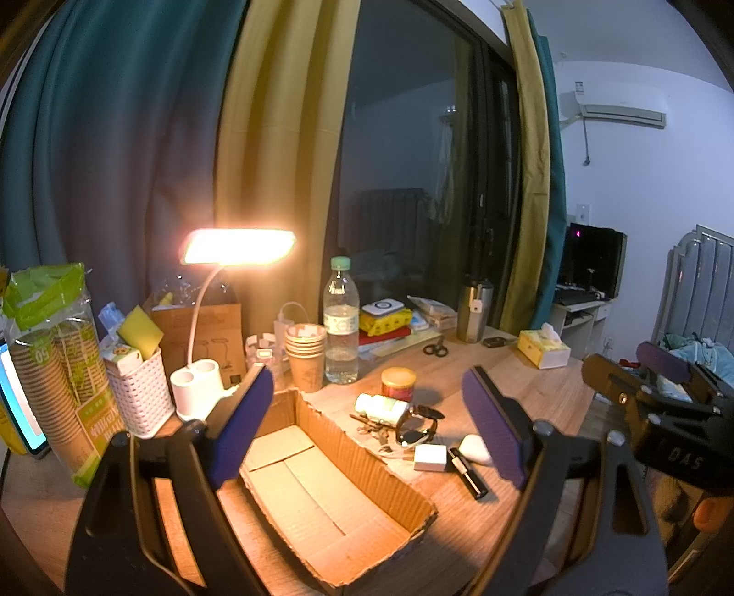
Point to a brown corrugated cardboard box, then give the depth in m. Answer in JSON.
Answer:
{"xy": [321, 494], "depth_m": 0.270}

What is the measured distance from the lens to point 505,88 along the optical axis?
1095 millimetres

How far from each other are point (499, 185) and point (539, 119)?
1.417 ft

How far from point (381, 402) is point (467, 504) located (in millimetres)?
200

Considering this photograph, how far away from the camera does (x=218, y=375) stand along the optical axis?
1.326 feet

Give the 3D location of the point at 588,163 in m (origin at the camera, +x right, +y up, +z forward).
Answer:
(1.720, 1.011, 1.467)

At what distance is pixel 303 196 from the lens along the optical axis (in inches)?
21.92

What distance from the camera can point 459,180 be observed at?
1197 millimetres

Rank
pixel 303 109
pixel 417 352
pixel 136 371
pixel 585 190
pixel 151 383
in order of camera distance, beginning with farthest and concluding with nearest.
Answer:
pixel 585 190, pixel 417 352, pixel 303 109, pixel 151 383, pixel 136 371

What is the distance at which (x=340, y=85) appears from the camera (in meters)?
0.494

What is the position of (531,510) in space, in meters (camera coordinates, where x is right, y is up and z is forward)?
(0.038, -0.049, 0.042)

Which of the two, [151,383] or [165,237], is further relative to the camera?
[165,237]

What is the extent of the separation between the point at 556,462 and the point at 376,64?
3.375 feet

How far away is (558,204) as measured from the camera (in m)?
1.017

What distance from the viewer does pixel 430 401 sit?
46.7cm

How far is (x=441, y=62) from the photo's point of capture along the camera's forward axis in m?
0.940

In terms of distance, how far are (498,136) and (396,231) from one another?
32.08 inches

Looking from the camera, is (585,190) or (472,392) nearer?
(472,392)
